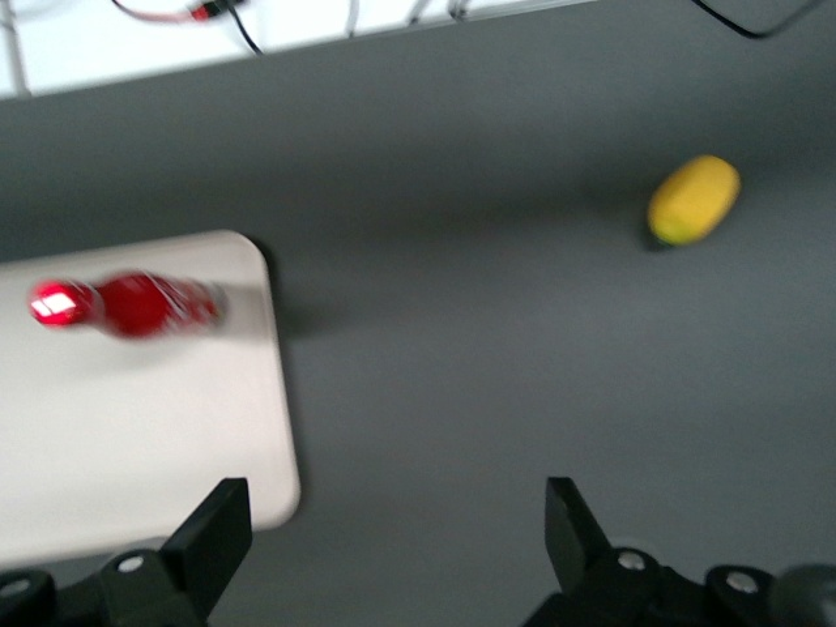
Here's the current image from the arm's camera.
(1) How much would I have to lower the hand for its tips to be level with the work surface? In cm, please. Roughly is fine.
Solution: 31 cm
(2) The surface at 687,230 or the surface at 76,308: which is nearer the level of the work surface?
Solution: The surface at 687,230
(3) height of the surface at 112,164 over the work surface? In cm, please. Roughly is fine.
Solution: 0 cm
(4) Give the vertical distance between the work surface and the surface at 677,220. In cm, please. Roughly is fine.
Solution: 4 cm
